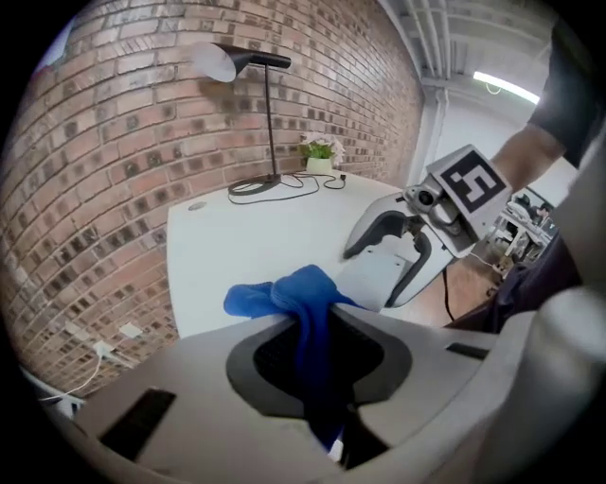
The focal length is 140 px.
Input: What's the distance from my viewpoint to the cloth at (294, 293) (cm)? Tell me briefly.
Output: Approximately 9.8 centimeters.
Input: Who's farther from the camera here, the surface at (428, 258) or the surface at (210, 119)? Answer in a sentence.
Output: I'd go with the surface at (210, 119).
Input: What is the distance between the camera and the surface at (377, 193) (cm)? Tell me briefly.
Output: 48.9 centimeters from the camera.
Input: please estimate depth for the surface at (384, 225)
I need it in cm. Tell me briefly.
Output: Roughly 18.6 centimeters.
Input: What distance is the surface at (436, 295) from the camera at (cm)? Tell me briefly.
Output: 16.1 centimeters, roughly.
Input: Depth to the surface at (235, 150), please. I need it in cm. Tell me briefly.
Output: Looks like 42.6 centimeters.
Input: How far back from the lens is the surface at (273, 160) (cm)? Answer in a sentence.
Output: The camera is 48.5 centimeters from the surface at (273, 160).
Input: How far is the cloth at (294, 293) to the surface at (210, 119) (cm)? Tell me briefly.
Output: Estimated: 56.0 centimeters.
